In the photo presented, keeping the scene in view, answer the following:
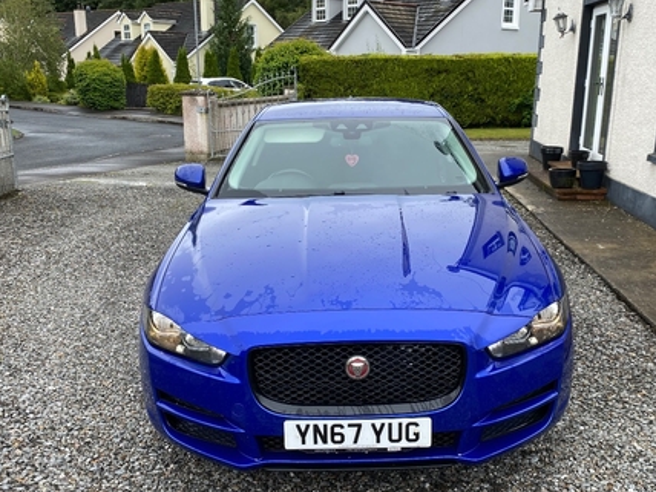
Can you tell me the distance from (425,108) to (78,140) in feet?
56.2

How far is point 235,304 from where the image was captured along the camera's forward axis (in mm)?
2591

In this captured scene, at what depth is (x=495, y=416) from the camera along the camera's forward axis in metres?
2.47

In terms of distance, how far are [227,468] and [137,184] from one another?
28.5 ft

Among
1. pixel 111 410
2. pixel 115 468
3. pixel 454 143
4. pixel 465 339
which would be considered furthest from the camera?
pixel 454 143

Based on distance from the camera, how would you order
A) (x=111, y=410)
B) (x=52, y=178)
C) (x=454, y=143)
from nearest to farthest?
(x=111, y=410), (x=454, y=143), (x=52, y=178)

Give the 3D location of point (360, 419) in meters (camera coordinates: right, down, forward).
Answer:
(0.12, 0.62, 2.40)

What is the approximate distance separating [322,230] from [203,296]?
0.70m

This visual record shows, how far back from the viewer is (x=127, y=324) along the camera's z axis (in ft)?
15.4

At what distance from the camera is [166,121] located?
1037 inches

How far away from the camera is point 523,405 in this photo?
2534 mm

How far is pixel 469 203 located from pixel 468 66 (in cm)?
1841

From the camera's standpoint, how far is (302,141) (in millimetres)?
4161

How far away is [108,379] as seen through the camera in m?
3.87

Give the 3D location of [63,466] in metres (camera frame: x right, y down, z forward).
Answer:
(-1.16, 0.97, 2.99)

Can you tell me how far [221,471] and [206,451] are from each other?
350 mm

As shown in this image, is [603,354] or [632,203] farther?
[632,203]

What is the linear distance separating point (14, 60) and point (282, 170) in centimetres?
4137

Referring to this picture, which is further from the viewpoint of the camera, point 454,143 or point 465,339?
point 454,143

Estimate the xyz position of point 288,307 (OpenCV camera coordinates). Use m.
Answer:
(-0.14, 0.23, 2.52)

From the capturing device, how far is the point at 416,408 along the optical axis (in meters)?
2.42

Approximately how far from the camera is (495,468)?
286 cm

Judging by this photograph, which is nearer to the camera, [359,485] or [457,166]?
[359,485]
